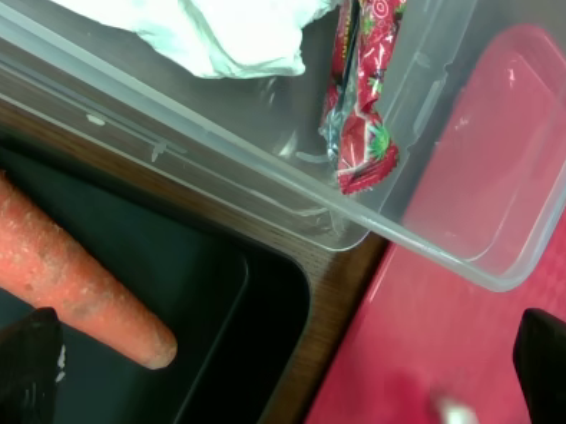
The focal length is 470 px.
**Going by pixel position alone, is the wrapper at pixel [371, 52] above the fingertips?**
Yes.

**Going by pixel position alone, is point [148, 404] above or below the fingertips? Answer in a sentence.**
Point [148, 404] appears below the fingertips in the image.

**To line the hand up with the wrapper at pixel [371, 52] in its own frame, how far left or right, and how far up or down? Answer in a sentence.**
It's 3.6 centimetres right and 2.6 centimetres up in the gripper's frame.

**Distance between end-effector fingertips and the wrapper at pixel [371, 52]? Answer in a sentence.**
The distance separating the wrapper at pixel [371, 52] from the fingertips is 14.8 centimetres.

